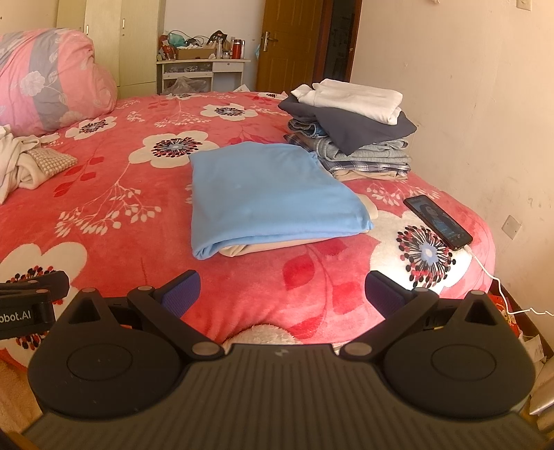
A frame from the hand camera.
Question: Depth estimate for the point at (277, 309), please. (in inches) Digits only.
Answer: 11.1

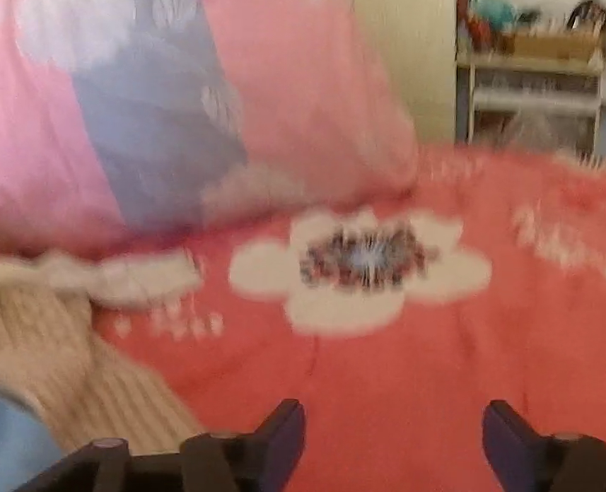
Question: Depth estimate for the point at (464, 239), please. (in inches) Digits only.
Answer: 19.5

